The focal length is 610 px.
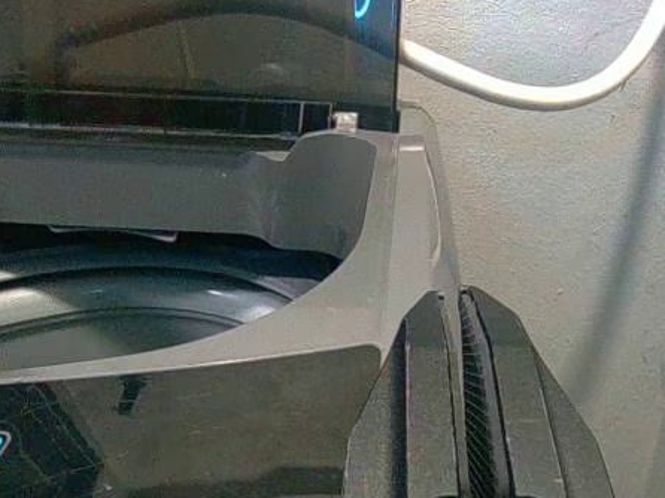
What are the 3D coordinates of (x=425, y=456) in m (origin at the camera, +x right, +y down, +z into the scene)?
(0.011, 0.025, 0.071)

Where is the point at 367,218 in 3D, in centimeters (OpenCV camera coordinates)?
(1.5, -1.3, 24.5)

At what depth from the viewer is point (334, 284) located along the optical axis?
19.6 centimetres

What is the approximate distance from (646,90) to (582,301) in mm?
239

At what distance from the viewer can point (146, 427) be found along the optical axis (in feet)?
0.450

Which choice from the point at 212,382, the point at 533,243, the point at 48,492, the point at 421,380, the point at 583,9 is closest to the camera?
the point at 421,380

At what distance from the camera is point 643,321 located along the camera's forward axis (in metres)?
0.653

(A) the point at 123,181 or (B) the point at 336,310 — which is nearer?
(B) the point at 336,310

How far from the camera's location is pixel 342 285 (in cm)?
19.4

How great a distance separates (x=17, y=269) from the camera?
534mm

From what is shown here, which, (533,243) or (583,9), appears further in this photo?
(533,243)

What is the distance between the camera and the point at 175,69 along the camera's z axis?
0.462 metres

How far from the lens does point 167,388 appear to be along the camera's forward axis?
147mm

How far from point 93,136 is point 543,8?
1.370ft

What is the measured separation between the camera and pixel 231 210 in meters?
0.456

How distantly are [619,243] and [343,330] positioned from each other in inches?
21.90

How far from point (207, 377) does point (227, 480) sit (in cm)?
3.3

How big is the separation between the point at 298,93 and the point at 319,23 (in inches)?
2.07

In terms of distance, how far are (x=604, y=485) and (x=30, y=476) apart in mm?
113

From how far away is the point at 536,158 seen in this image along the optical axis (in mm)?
606

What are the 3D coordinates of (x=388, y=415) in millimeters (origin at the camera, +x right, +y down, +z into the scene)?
(7, 22, 79)

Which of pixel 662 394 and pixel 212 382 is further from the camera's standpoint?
pixel 662 394

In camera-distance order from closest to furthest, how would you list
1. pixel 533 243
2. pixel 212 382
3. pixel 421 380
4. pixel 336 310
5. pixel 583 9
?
pixel 421 380 < pixel 212 382 < pixel 336 310 < pixel 583 9 < pixel 533 243
